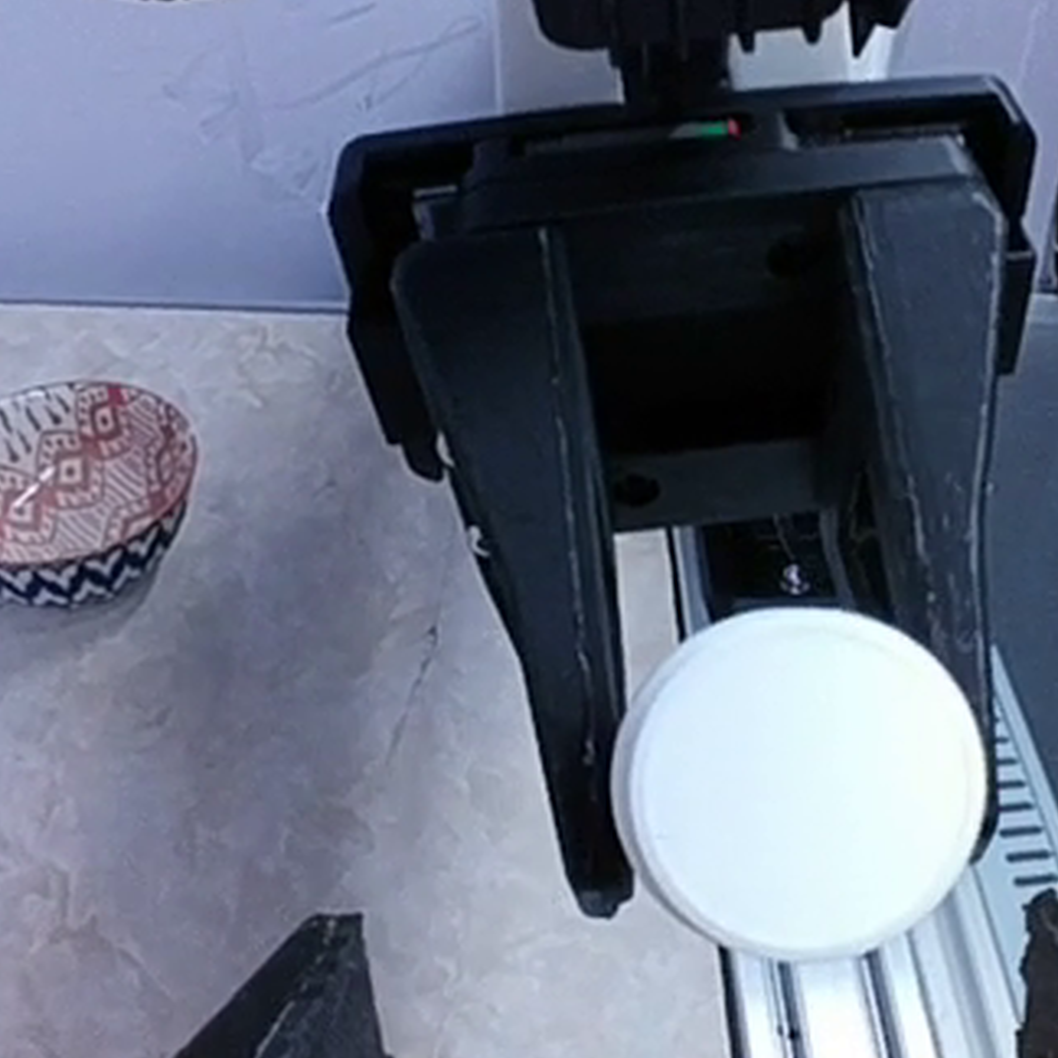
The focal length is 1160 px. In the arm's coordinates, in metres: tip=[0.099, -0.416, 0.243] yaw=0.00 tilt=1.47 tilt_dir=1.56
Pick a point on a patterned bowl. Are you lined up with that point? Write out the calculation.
Patterned bowl: pixel (57, 484)
Spot straight below the gripper: (700, 967)
Error right in the picture ≈ -0.255 m
Error up in the picture ≈ 0.309 m
Picture right, in the arm's axes = (cos(yaw), sin(yaw)) = (cos(0.00), sin(0.00)) = (1.000, 0.000)
Picture up, in the arm's axes = (-sin(yaw), cos(yaw)) = (0.000, 1.000)
Move = error right × picture right + error up × picture up = -0.255 × (1.000, 0.000) + 0.309 × (0.000, 1.000) = (-0.255, 0.309) m
Target = tip + move = (0.099, -0.416) + (-0.255, 0.309) = (-0.156, -0.107) m
Length of the move = √((-0.255)² + 0.309²) = 0.401 m
Lined up (within 0.02 m)? 0.401 ≥ 0.02, so no
